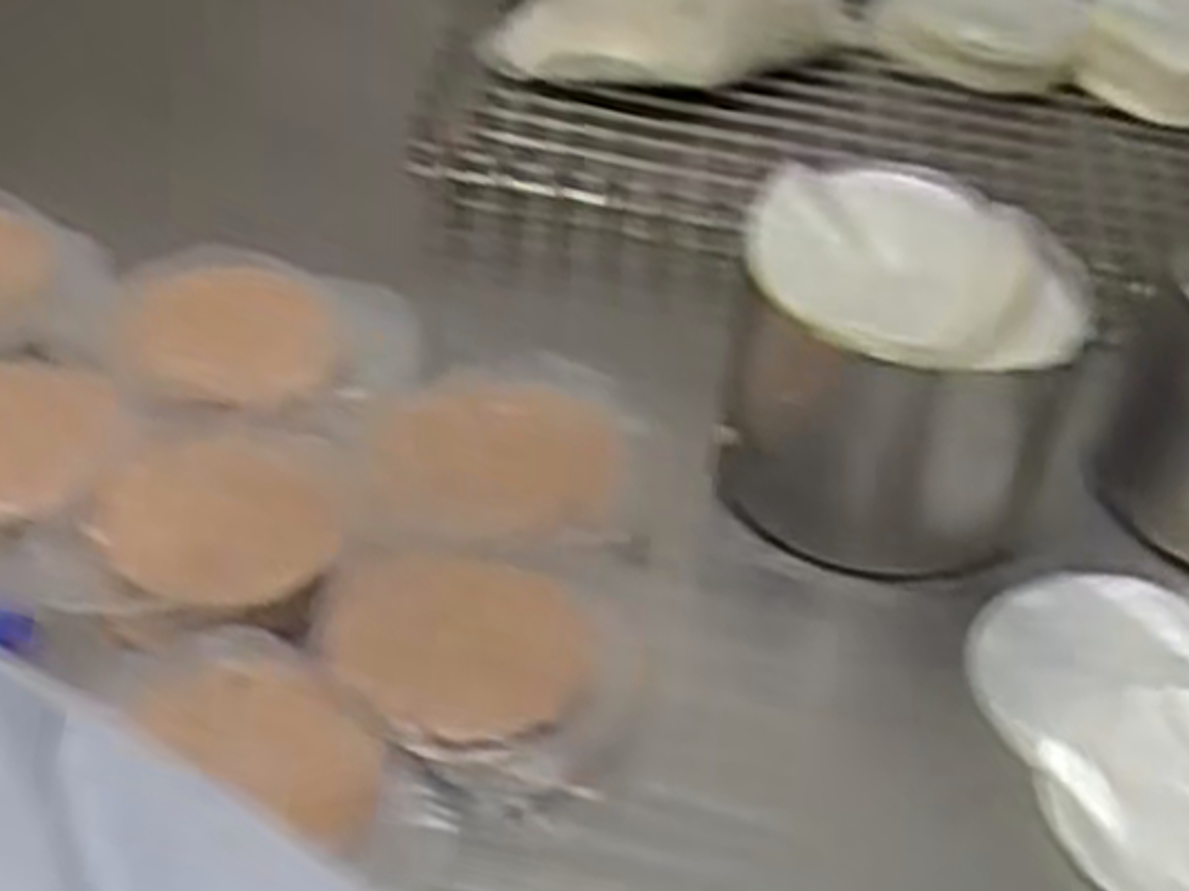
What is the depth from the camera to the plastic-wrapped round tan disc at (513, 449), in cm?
68.0
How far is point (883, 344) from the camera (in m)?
0.647
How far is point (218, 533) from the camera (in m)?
0.632
